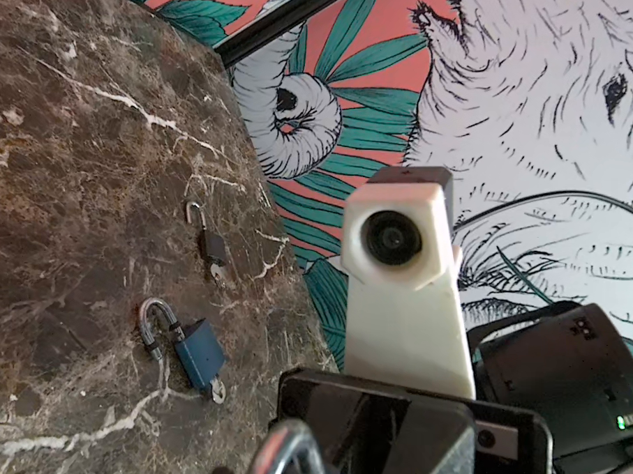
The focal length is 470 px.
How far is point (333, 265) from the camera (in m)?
0.780
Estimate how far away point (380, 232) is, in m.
0.170
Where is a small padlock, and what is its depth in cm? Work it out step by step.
Location: (213, 243)
Edge pixels: (193, 201), (223, 272)
Size in pixels = sqrt((223 - 193)^2 + (272 - 201)^2) = 77 px
Real size ≈ 7.6 cm
Depth = focal length * real size / size in pixels = 470 * 7.6 / 77 = 46.4 cm
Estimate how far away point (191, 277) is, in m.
0.439
